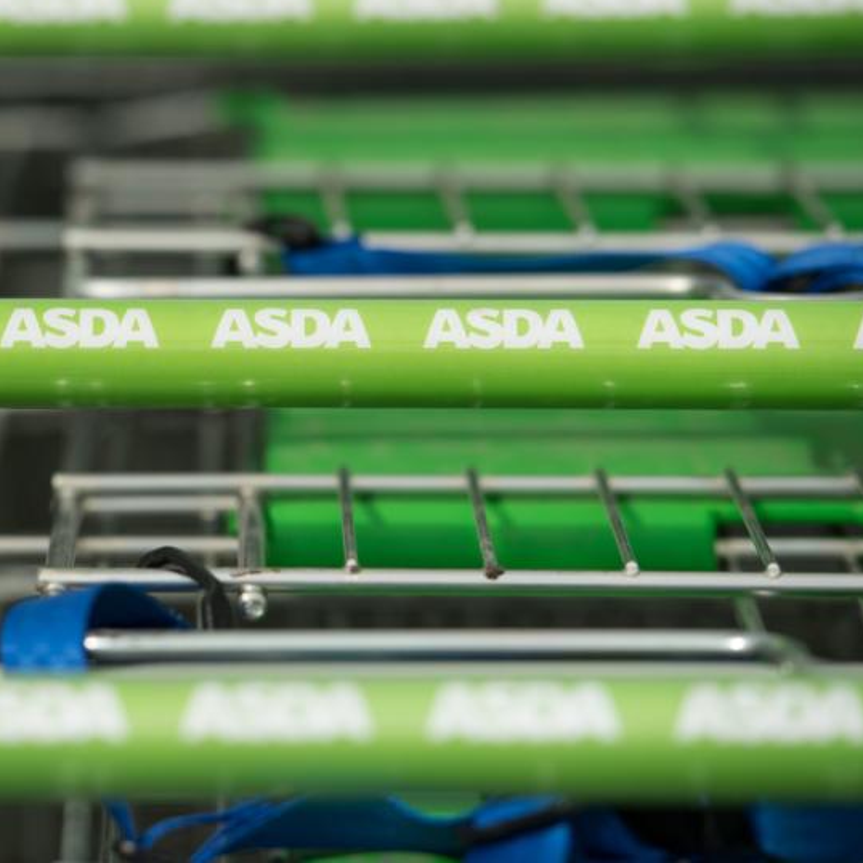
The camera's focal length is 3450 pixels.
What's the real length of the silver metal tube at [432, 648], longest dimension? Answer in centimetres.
16.9 cm

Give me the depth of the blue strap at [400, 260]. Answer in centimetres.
101.5 cm

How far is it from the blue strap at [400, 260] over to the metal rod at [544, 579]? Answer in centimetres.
17.2 cm

